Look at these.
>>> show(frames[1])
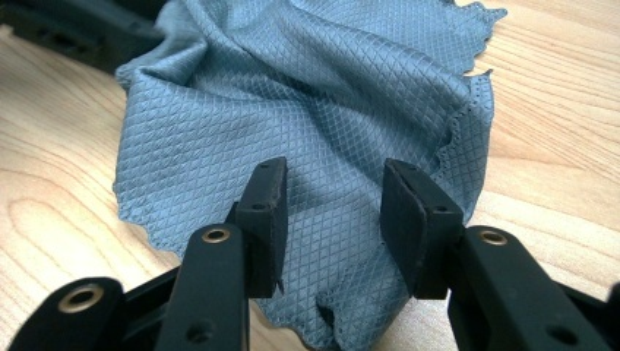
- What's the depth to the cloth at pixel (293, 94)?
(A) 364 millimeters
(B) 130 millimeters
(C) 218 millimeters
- B
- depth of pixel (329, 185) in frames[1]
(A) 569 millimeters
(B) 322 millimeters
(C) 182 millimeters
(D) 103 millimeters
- D
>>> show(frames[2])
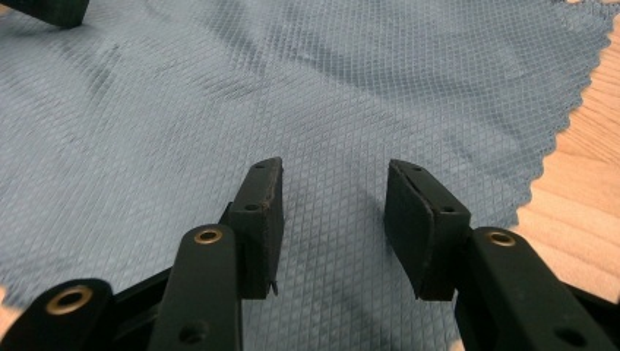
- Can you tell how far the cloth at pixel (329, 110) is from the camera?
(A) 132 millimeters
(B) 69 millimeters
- A
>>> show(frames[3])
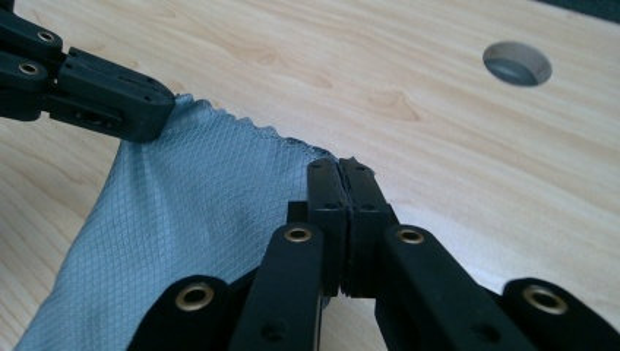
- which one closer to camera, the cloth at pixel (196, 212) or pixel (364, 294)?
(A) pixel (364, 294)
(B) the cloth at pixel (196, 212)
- A
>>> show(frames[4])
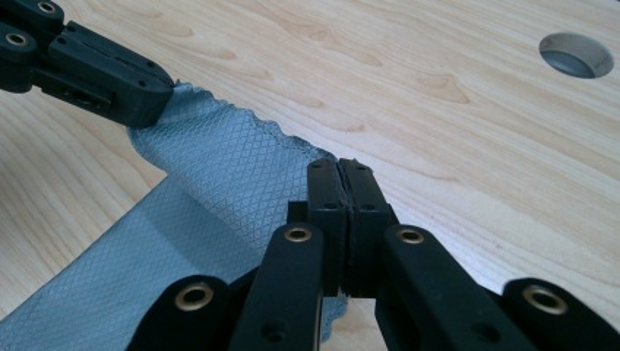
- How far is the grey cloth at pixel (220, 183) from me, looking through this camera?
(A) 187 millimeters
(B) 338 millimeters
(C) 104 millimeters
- C
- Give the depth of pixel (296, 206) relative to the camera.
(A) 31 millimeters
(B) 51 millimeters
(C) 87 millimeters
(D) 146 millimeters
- C
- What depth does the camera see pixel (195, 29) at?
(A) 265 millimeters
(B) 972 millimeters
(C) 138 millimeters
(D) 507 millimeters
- A
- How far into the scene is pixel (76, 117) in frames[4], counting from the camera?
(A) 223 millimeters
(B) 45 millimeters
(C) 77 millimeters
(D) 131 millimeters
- A
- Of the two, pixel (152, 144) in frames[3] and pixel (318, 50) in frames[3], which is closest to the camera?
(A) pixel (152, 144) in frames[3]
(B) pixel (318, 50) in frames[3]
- A
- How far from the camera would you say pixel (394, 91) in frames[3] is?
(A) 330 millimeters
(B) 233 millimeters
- B
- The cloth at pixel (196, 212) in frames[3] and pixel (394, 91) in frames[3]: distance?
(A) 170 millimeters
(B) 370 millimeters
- A
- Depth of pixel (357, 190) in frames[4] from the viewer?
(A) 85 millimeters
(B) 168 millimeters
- A
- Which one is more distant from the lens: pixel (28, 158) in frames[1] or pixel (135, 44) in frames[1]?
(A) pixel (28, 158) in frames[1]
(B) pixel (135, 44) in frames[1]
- A
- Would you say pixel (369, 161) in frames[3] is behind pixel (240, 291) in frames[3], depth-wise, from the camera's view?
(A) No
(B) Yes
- B
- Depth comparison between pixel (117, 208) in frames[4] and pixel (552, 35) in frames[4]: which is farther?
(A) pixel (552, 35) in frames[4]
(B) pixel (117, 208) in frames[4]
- A
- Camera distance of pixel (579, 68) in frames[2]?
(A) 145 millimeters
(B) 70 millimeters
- A
